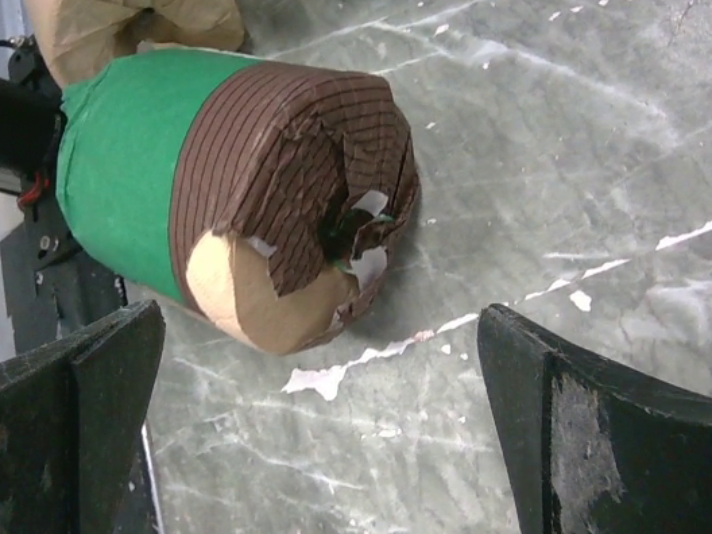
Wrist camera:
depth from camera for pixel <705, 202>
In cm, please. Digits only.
19.9

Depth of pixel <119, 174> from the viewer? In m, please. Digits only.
0.203

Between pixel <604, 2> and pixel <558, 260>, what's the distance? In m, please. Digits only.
0.112

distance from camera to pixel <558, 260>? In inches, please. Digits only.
8.7

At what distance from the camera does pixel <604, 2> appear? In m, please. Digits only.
0.222

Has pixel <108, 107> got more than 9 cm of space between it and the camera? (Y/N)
Y.

